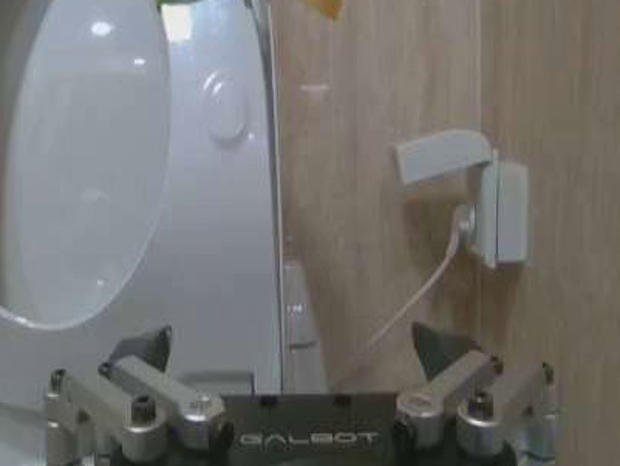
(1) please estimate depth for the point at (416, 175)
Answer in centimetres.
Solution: It's about 63.7 centimetres away.
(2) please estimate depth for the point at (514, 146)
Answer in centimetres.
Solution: It's about 66.4 centimetres away.
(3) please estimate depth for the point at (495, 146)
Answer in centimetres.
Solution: It's about 71.7 centimetres away.
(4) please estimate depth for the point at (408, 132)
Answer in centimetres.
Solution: It's about 76.2 centimetres away.
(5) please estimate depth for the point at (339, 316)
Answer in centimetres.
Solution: It's about 77.0 centimetres away.
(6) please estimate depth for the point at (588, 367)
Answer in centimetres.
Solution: It's about 52.6 centimetres away.
